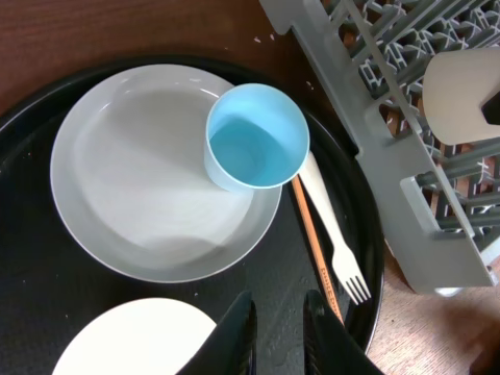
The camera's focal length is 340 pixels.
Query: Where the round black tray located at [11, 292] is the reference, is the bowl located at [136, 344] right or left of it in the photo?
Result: right
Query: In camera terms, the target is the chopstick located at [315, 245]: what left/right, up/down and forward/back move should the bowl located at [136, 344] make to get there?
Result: right: 14.1 cm, up: 6.2 cm, forward: 7.7 cm
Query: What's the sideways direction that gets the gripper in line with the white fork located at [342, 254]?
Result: right
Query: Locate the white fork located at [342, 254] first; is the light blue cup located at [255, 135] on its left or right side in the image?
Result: left
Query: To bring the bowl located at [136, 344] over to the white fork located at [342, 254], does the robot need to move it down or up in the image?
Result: up
